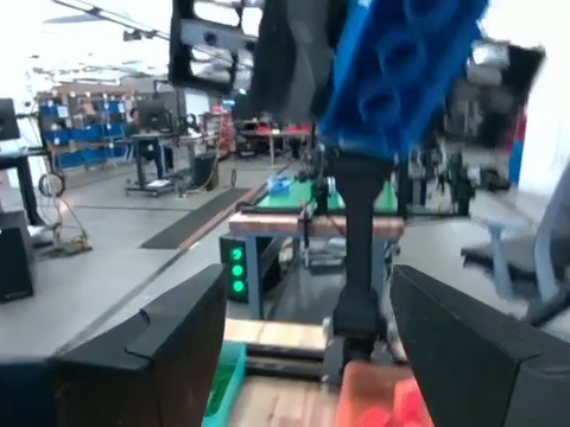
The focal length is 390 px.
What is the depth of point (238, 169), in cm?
671.5
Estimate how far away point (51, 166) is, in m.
4.662
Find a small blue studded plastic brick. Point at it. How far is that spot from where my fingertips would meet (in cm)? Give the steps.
Where the fingertips would meet: pixel (317, 284), depth ≈ 11.0 cm
Small blue studded plastic brick: pixel (404, 48), depth ≈ 10.6 cm
Forward = object depth - fingertip depth = 10.6 - 11.0 = -0.4 cm
Right of the fingertips ≈ 2.4 cm
Down from the fingertips ≈ -6.6 cm
Straight-line distance = sqrt(forward^2 + right^2 + down^2) = sqrt((-0.4)^2 + 2.4^2 + (-6.6)^2) = 7.0 cm
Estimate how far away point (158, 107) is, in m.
6.054
